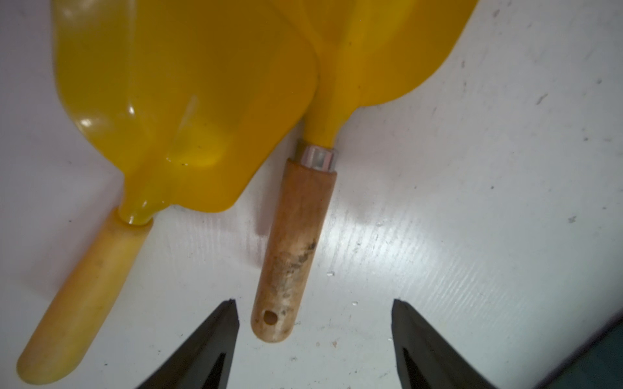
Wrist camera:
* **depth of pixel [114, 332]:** 14.9 centimeters.
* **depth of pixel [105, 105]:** 7.8 centimeters.
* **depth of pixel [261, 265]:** 12.6 centimeters.
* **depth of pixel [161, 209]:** 10.0 centimeters.
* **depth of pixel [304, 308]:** 14.2 centimeters.
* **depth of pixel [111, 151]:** 8.6 centimeters.
